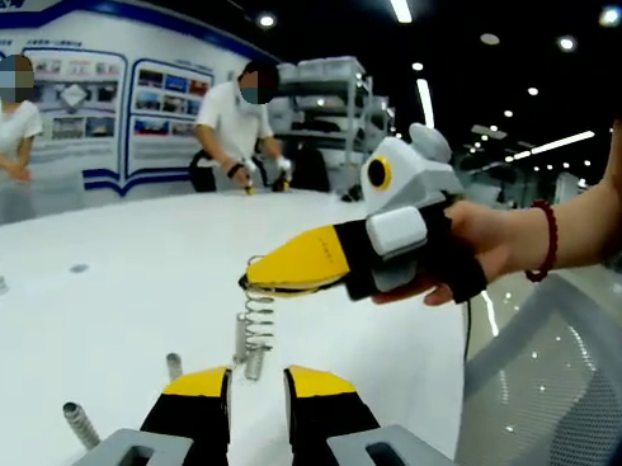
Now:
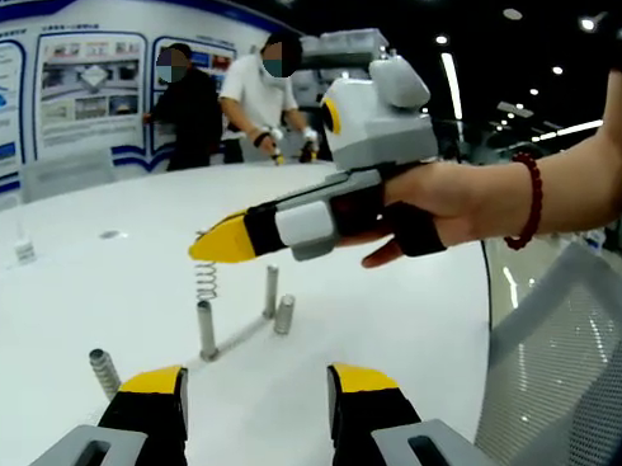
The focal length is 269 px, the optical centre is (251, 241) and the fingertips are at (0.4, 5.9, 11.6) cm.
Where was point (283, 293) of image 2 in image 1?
[252, 339]
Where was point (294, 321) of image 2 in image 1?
[265, 367]
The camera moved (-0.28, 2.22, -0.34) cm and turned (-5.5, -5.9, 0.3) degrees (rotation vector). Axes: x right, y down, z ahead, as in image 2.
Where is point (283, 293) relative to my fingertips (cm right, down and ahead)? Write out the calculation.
Match in image 1: (252, 339)
Lens distortion: too large to triangulate
Depth ≈ 31.8 cm
Right of the camera ≈ 3.8 cm
Down from the camera ≈ 6.3 cm
From the fingertips = (right, down, depth) - fingertips = (3.8, 6.3, 31.8) - (0.4, 5.9, 11.6) = (3.4, 0.4, 20.2) cm
Between the fingers? no
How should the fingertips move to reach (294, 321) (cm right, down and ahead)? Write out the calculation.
Match in image 1: (265, 367)
Lens distortion: too large to triangulate
Depth ≈ 27.1 cm
Right of the camera ≈ 4.4 cm
Down from the camera ≈ 8.3 cm
From the fingertips = (right, down, depth) - fingertips = (4.4, 8.3, 27.1) - (0.4, 5.9, 11.6) = (4.0, 2.4, 15.5) cm
Between the fingers? no
